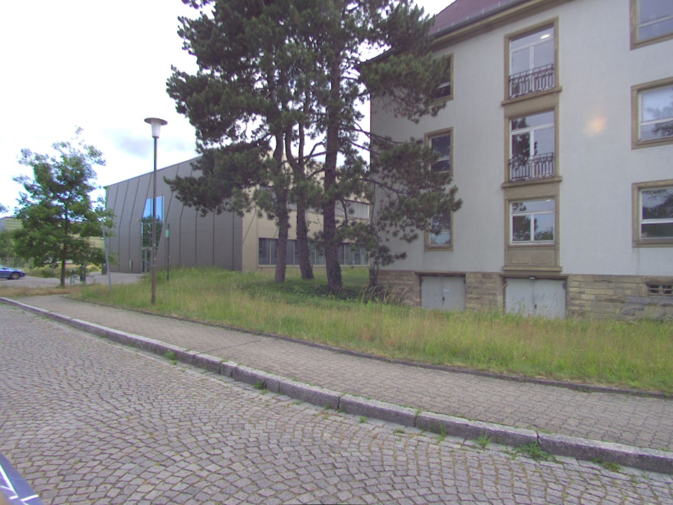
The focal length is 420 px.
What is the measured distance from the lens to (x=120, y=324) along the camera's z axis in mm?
9584

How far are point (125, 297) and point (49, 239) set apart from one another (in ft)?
22.7

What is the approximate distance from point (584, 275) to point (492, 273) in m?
3.51

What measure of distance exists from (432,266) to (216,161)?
11.3 m

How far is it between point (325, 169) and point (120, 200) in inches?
1510

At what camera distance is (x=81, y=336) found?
8.96 metres

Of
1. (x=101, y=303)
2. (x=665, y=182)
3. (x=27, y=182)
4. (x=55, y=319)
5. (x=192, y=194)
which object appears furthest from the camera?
(x=27, y=182)

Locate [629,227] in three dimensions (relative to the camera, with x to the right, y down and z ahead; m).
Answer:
(10.51, -0.86, 15.25)

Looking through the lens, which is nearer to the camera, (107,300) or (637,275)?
(107,300)

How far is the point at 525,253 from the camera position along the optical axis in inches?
692

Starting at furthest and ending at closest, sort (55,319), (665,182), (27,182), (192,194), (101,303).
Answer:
(27,182), (192,194), (665,182), (101,303), (55,319)

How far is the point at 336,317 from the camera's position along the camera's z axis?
8692 millimetres

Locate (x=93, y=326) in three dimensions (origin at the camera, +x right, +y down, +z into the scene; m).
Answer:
(-5.57, 1.65, 9.51)

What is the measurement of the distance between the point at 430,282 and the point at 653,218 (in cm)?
921

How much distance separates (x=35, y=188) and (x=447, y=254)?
66.5ft

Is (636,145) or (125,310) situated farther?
(636,145)

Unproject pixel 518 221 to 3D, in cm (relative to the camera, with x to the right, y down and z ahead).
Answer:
(854, -142, 1981)

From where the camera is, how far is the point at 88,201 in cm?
1941

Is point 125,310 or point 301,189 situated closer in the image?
point 125,310

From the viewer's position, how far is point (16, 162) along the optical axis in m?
19.7

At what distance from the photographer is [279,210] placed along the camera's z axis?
545 inches

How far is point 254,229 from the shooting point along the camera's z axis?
104ft

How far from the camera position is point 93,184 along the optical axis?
2114cm
